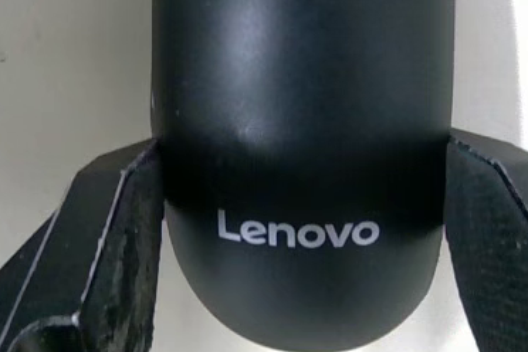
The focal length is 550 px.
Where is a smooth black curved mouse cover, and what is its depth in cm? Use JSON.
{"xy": [304, 40], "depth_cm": 8.3}
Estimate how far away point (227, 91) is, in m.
0.09
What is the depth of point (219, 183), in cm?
8.7
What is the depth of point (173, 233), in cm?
9.7
